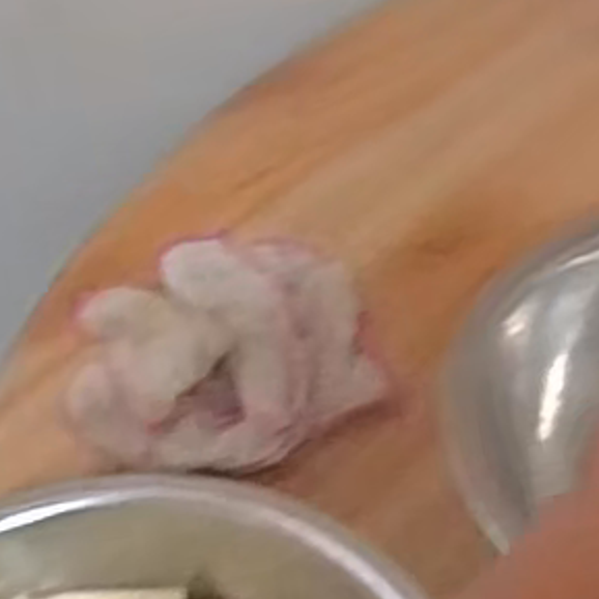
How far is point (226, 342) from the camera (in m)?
0.637
